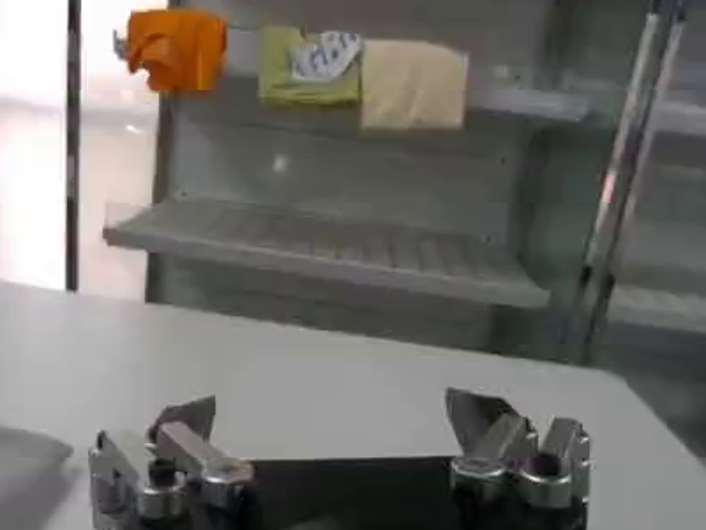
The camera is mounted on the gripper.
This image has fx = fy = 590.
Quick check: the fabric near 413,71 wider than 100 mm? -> Yes.
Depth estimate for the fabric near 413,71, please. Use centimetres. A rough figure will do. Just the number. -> 105
